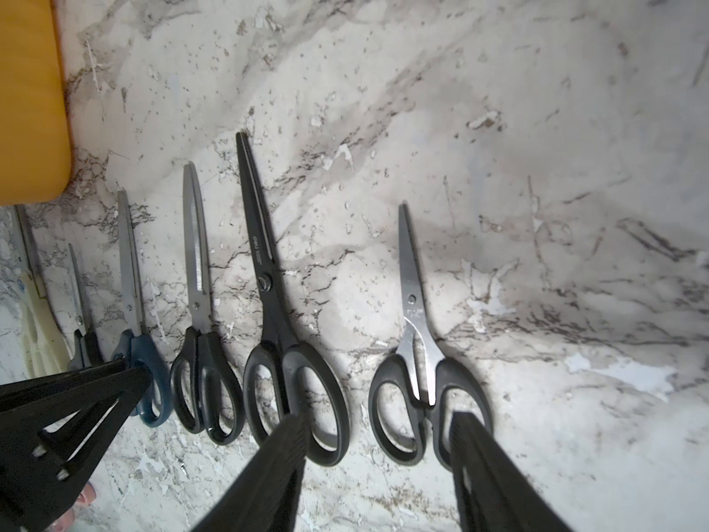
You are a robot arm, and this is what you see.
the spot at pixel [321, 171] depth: 14.4 centimeters
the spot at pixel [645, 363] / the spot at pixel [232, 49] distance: 22.0 centimeters
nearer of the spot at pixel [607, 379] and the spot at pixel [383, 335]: The spot at pixel [607, 379]
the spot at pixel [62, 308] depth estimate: 29.5 centimeters
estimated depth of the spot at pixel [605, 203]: 9.8 centimeters
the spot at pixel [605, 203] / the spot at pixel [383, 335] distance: 10.1 centimeters
